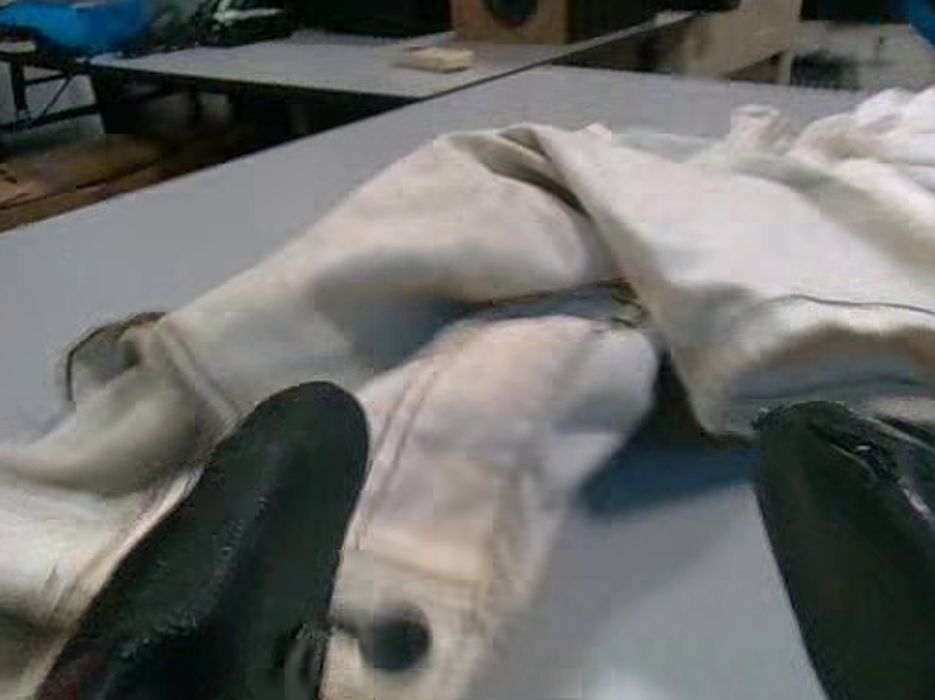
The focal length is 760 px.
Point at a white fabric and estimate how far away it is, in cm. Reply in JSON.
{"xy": [792, 277], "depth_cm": 22.3}
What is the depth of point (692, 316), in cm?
21.2
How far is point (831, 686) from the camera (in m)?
0.080
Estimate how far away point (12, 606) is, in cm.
16.7
